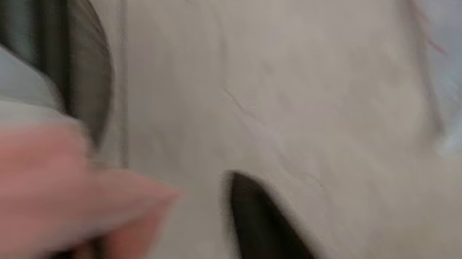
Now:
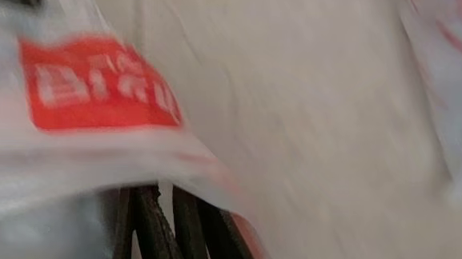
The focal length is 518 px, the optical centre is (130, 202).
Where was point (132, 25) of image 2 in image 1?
out of view
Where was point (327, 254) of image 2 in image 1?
[315, 208]
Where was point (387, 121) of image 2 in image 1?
[379, 70]
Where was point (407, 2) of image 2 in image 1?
out of view
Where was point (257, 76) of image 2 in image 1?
[248, 20]
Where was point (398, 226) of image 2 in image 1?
[386, 179]
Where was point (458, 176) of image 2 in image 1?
[449, 127]
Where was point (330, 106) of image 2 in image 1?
[322, 54]
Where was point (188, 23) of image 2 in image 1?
out of view
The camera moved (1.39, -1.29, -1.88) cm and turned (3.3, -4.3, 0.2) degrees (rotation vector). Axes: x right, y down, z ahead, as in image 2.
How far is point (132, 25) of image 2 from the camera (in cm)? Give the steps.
In image 1: out of view, so can't triangulate
Depth ~ 36.0 cm
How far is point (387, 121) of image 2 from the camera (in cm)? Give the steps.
In image 1: (379, 70)
Lens distortion: small
Without the rotation = (379, 70) rotated by (-3.3, 4.3, -0.2) degrees = (425, 96)
Shift in x = 425 - 387 = 38 px
Pixels from centre = 425 - 130 = 295 px
Depth = (focal length * move right - pixels from centre * move ahead) / shift = (518 * 1.39 - 295 * (-1.88)) / 38 = (720.02 - (-554.6)) / 38 = 1274.62 / 38 = 33.5 cm
